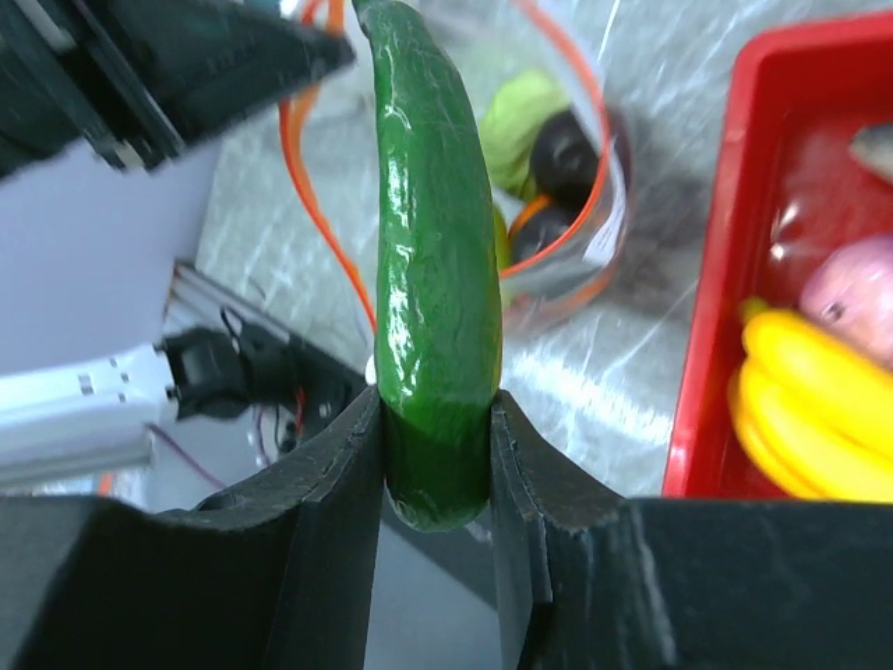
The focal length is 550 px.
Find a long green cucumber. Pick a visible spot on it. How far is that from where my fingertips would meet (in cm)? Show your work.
Where the fingertips would meet: at (437, 400), depth ~ 14.9 cm
Long green cucumber: at (438, 338), depth ~ 12.3 cm
Ahead = object depth - fingertip depth = 12.3 - 14.9 = -2.6 cm
Right of the fingertips ~ 0.1 cm
Down from the fingertips ~ -1.7 cm
Distance = sqrt(ahead**2 + right**2 + down**2) = sqrt((-2.6)**2 + 0.1**2 + (-1.7)**2) = 3.1 cm
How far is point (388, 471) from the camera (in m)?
0.131
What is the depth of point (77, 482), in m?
0.821
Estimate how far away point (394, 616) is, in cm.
54.0
